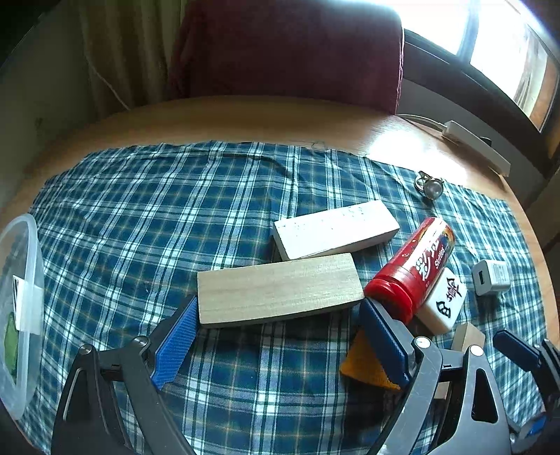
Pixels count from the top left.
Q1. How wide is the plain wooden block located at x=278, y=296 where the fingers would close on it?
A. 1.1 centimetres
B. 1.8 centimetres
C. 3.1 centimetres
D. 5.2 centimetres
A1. C

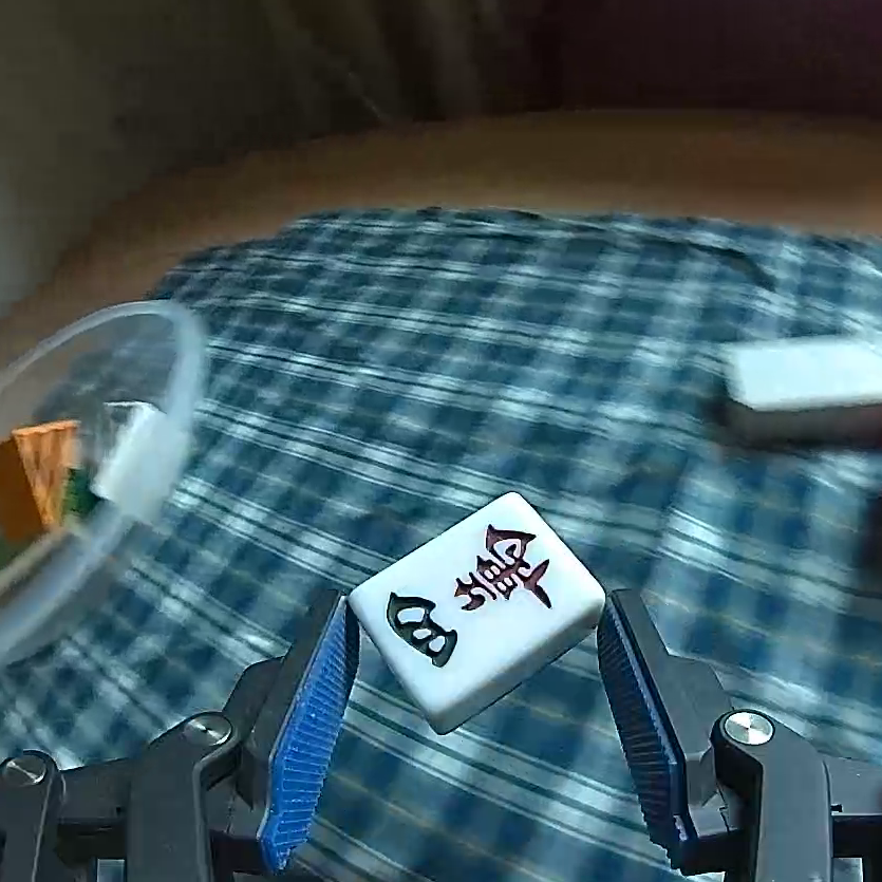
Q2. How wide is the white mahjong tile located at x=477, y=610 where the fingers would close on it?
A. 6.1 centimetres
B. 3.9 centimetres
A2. B

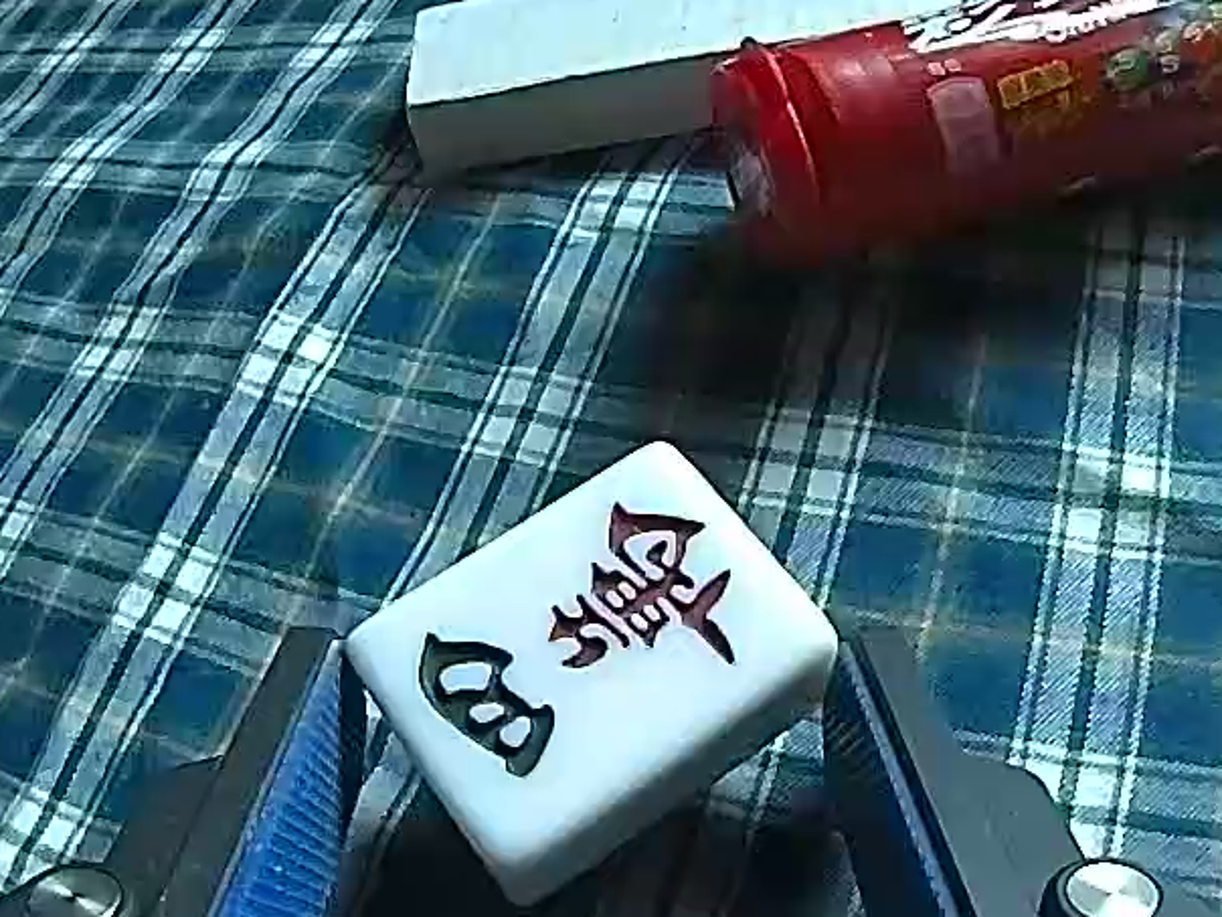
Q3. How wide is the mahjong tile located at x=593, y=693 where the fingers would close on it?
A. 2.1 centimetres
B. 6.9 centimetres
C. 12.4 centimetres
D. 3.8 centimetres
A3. D

